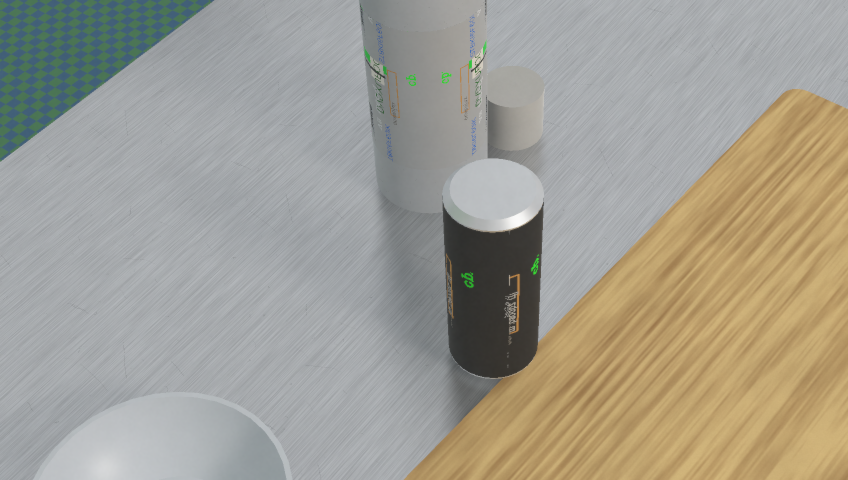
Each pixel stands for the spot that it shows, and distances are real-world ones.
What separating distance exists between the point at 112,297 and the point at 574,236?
0.973 ft

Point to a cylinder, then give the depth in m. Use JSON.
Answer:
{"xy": [514, 107], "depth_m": 0.830}

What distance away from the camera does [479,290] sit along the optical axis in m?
0.666

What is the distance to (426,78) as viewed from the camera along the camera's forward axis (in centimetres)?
73.7

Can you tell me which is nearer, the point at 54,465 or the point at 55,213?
the point at 54,465

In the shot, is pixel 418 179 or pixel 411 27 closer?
pixel 411 27

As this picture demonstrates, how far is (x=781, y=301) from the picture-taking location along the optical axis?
758 mm

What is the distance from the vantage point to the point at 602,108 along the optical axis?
0.884 meters

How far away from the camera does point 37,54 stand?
7.532 ft

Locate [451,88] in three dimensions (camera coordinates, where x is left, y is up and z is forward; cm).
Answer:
(-1.7, 9.1, 74.7)

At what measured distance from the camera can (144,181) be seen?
854 mm

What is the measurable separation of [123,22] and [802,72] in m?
1.701

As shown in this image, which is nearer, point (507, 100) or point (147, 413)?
point (147, 413)

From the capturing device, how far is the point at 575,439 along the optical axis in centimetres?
69.7

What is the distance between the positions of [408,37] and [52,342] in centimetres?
28.6

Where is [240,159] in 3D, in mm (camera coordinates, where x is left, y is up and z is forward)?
(128, 56, 864)

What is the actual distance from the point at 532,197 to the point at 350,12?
38.5 centimetres

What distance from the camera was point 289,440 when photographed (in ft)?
2.314
